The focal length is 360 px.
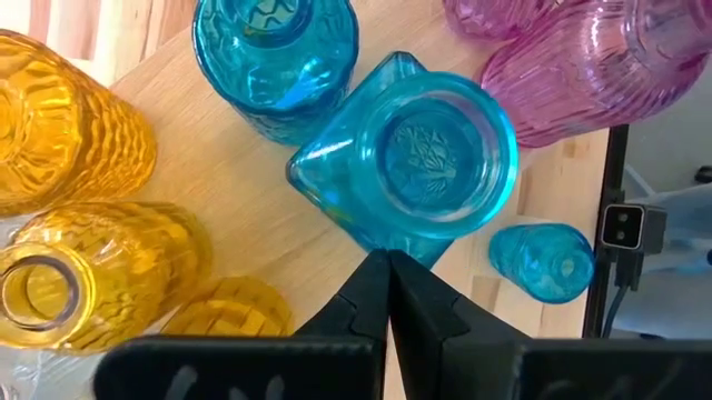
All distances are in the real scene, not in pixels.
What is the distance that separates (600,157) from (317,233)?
13.77 inches

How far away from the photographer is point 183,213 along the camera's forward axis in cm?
20.4

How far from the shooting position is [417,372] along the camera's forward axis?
73mm

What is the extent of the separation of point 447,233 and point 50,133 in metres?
0.14

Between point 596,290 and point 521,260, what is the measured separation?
15.1 centimetres

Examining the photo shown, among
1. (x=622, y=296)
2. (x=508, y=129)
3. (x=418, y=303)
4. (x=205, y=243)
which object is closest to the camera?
(x=418, y=303)

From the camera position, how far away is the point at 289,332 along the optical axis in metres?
0.21

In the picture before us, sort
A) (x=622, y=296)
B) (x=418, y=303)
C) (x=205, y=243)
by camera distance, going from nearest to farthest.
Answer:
1. (x=418, y=303)
2. (x=205, y=243)
3. (x=622, y=296)

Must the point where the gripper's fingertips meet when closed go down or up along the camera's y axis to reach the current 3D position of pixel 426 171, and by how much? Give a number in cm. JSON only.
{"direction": "up", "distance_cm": 2.9}

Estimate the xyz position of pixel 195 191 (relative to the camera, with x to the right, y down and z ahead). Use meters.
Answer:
(-0.097, -0.007, 0.214)

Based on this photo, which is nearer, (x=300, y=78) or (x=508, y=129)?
(x=508, y=129)

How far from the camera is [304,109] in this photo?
0.14 metres

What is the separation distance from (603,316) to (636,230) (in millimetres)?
106

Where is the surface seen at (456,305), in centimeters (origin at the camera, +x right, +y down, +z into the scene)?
(1.9, 2.0, 6.9)

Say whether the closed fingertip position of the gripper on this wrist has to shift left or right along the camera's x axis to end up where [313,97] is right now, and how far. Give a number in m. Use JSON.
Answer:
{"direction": "left", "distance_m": 0.028}

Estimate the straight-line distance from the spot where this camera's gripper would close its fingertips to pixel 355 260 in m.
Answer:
0.12

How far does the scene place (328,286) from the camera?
0.22 m

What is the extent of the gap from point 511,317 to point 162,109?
376mm

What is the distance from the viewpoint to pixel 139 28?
1.138 ft

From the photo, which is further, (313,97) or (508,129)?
(313,97)

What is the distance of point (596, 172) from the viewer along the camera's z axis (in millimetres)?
397

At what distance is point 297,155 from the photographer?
0.13m

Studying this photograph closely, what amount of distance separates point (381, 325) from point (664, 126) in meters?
1.78

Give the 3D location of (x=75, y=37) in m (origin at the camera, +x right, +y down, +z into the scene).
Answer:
(-0.271, -0.159, 0.341)

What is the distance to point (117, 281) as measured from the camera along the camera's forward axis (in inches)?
5.14

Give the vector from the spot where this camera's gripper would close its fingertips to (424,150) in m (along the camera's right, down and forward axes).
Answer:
(0.010, -0.035, 0.000)

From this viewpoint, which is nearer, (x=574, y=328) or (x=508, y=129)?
(x=508, y=129)
